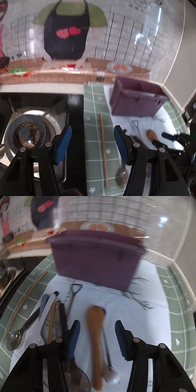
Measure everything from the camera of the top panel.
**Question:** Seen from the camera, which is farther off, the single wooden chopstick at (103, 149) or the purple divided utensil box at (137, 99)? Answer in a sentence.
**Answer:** My answer is the purple divided utensil box.

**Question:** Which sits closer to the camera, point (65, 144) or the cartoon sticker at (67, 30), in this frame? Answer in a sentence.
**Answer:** Point (65, 144) is in front.

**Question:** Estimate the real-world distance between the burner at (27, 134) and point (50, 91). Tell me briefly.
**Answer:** roughly 20.5 centimeters

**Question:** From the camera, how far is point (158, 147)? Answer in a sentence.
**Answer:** It's roughly 18.2 centimeters from the lens.

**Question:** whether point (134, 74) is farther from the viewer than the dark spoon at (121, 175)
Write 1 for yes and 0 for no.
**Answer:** 1

